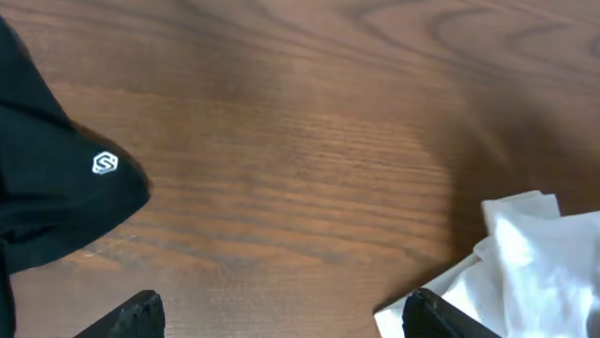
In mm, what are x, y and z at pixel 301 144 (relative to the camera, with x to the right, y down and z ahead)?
(1, -22, 338)

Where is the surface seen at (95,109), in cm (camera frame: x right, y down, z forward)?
(-16.4, -4.8, 29.1)

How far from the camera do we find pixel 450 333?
7.4 cm

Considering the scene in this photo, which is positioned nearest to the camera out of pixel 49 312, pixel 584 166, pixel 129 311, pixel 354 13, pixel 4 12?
pixel 129 311

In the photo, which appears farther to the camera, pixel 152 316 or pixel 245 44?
pixel 245 44

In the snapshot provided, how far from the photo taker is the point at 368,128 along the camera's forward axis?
14.30 inches

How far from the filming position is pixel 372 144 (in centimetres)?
36.1

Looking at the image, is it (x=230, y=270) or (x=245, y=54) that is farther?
(x=245, y=54)

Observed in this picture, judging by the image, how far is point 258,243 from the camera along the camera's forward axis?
30.7 cm

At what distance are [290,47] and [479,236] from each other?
10.34 inches

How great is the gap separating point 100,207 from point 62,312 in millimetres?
77

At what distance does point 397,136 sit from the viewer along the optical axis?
0.371 m

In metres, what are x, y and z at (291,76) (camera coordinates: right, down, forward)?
(-0.008, -0.087, 0.351)

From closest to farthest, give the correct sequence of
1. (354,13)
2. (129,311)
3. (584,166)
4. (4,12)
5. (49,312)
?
(129,311) → (49,312) → (4,12) → (354,13) → (584,166)

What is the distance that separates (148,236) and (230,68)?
6.37 inches

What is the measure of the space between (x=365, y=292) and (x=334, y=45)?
237 millimetres

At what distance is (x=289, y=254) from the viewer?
12.30 inches

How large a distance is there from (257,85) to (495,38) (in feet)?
0.969

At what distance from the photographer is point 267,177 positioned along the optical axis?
32.2 centimetres

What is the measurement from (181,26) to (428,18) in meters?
0.266

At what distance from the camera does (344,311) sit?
0.316 metres

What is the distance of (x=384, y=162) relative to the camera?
0.360 m

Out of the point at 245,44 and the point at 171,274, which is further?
the point at 245,44
